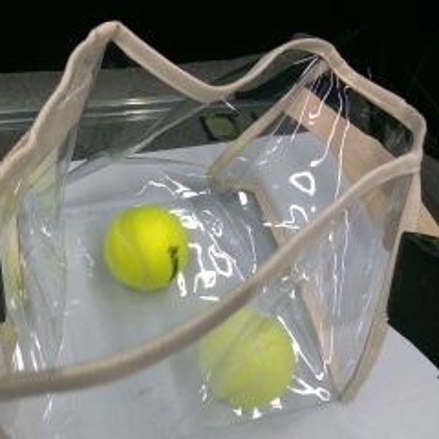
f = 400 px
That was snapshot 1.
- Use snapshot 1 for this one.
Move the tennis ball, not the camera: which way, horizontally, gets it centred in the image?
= right
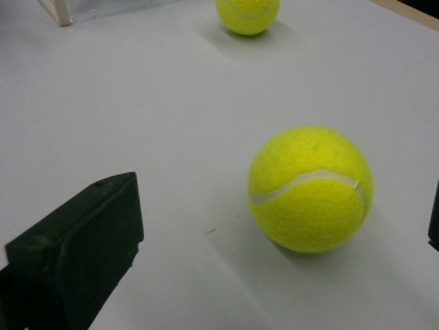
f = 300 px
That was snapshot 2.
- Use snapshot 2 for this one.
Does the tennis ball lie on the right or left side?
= right
